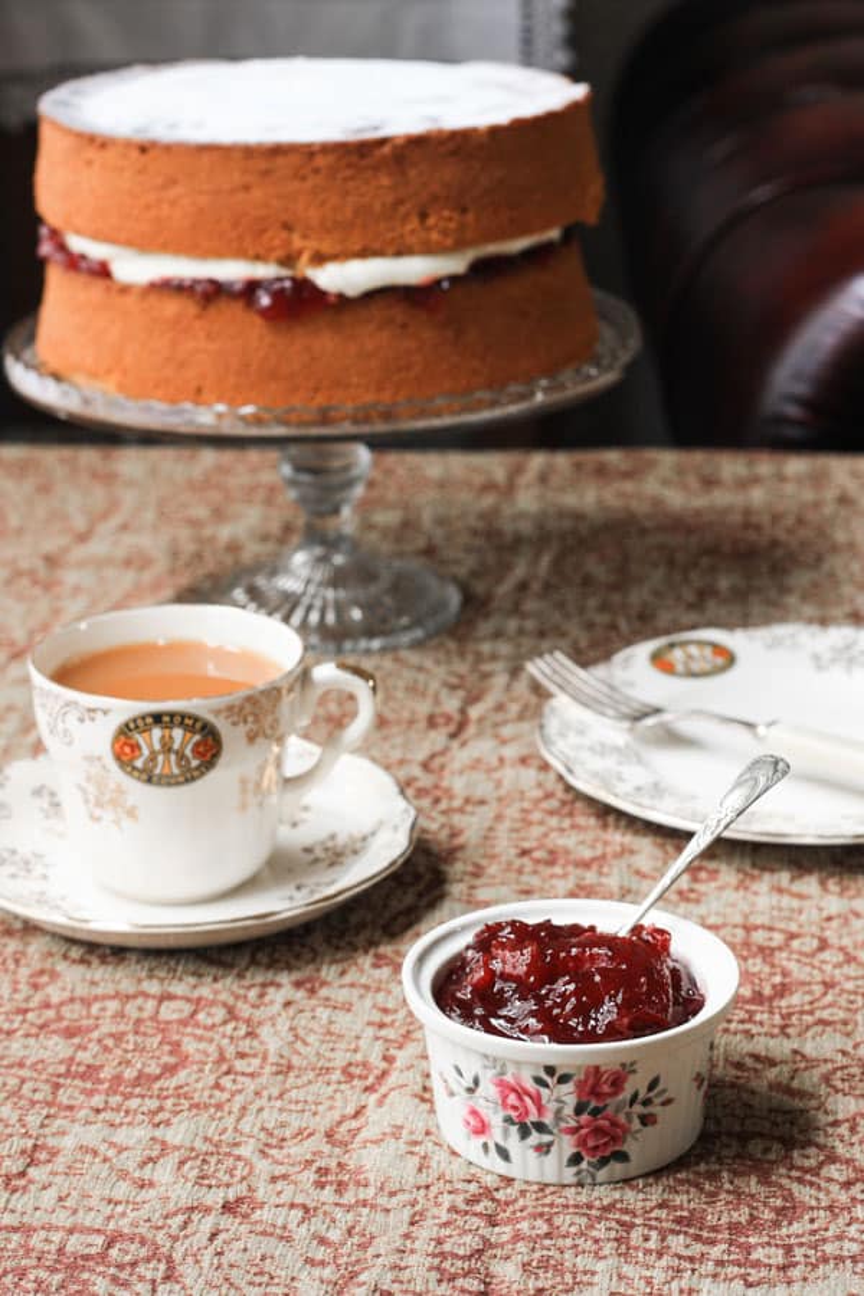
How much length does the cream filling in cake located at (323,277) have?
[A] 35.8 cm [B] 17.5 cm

B

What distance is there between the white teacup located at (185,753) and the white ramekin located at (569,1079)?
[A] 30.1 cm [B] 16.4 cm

B

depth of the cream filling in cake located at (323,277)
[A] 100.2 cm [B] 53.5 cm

A

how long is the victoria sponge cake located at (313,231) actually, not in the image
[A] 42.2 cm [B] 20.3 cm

B

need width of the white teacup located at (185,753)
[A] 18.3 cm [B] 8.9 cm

B

